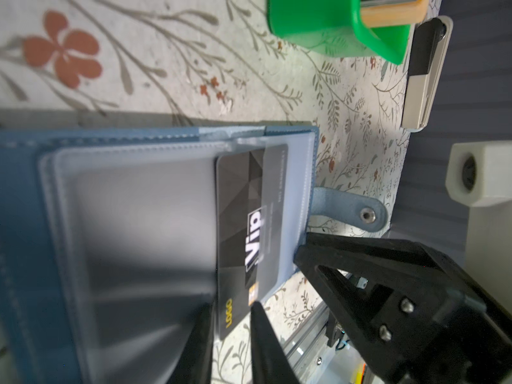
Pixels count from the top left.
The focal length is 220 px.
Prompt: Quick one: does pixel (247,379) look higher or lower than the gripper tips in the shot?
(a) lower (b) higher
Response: a

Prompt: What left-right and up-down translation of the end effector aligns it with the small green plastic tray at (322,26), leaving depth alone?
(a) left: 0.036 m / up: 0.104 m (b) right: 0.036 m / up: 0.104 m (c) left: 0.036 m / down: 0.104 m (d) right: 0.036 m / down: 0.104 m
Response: b

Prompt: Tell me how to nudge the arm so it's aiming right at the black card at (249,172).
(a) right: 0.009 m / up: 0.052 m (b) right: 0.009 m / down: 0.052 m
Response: a

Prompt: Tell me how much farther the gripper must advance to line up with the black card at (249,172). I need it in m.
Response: 0.028 m

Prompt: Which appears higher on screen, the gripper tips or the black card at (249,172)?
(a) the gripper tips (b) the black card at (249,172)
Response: b

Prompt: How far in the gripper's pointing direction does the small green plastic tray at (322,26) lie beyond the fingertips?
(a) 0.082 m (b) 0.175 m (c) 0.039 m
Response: c

